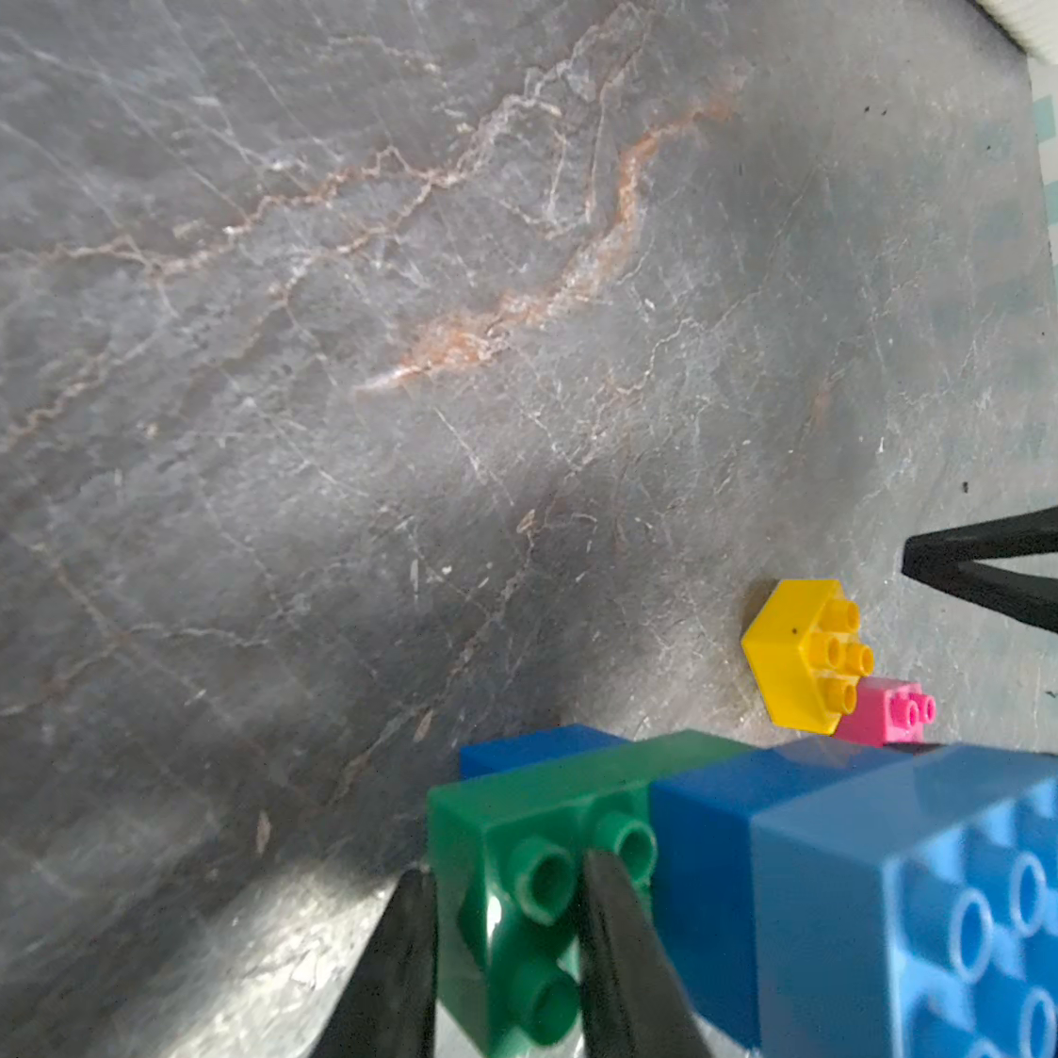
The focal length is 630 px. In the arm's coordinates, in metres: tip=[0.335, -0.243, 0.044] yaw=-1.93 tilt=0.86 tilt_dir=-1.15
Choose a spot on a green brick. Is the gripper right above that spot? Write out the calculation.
Green brick: pixel (527, 882)
Going straight down, the gripper lands at: (499, 907)
Error right in the image ≈ -0.002 m
Error up in the image ≈ 0.007 m
Image right, in the arm's axes = (cos(yaw), sin(yaw)) = (cos(-1.93), sin(-1.93)) = (-0.352, -0.936)
Image up, in the arm's axes = (-sin(yaw), cos(yaw)) = (0.936, -0.352)
Move = error right × image right + error up × image up = -0.002 × (-0.352, -0.936) + 0.007 × (0.936, -0.352) = (0.007, -0.001) m
Goal = tip + move = (0.335, -0.243) + (0.007, -0.001) = (0.342, -0.244) m
Length of the move = √(0.007² + (-0.001)²) = 0.007 m
Lined up (within 0.02 m)? 0.007 < 0.02, so yes
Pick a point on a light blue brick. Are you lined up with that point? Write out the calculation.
Light blue brick: pixel (936, 931)
Going straight down, the gripper lands at: (499, 907)
Error right in the image ≈ 0.026 m
Error up in the image ≈ 0.005 m (measured in the arm's xy plane; from this camera angle, the point appears below the landing spot)
Image right, in the arm's axes = (cos(yaw), sin(yaw)) = (cos(-1.93), sin(-1.93)) = (-0.352, -0.936)
Image up, in the arm's axes = (-sin(yaw), cos(yaw)) = (0.936, -0.352)
Move = error right × image right + error up × image up = 0.026 × (-0.352, -0.936) + 0.005 × (0.936, -0.352) = (-0.004, -0.026) m
Goal = tip + move = (0.335, -0.243) + (-0.004, -0.026) = (0.331, -0.269) m
Length of the move = √((-0.004)² + (-0.026)²) = 0.026 m
Lined up (within 0.02 m)? 0.026 ≥ 0.02, so no
